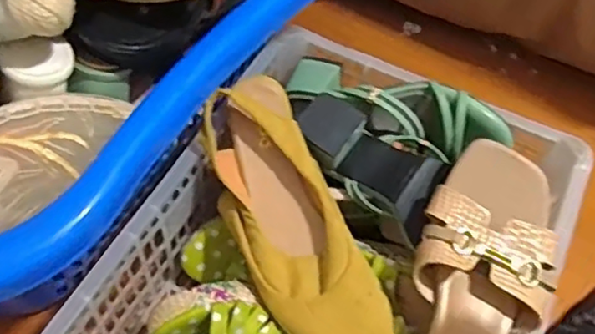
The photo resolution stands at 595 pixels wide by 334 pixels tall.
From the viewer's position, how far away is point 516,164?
502 millimetres

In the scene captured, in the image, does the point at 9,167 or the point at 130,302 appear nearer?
the point at 9,167

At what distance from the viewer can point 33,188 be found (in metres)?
0.430

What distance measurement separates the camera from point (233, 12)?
536mm

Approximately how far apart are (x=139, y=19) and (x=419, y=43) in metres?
0.449

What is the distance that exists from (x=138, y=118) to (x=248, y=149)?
11.8cm

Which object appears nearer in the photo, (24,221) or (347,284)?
(24,221)

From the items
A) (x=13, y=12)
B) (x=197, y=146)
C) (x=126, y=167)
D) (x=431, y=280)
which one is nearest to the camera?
(x=13, y=12)

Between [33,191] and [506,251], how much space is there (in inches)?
13.56

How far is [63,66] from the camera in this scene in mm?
469

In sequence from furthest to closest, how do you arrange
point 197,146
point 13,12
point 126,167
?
point 197,146
point 126,167
point 13,12

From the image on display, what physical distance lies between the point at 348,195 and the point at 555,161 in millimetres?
188

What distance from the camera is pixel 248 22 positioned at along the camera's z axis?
53.5 cm

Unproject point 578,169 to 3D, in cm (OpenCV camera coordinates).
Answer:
(24.4, 0.2, 57.8)

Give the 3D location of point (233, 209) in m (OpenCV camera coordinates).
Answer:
(-0.057, 0.036, 0.541)

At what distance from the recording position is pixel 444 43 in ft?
2.851

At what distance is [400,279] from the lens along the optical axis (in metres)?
0.527

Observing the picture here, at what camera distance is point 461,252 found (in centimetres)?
47.7

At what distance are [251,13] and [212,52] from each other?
55 mm

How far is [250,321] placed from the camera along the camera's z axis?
0.509 metres

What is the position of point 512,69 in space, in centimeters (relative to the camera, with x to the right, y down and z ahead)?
(27.8, -12.9, 85.2)

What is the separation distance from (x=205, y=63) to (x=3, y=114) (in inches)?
6.29

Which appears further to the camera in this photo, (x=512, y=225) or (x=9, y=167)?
(x=512, y=225)
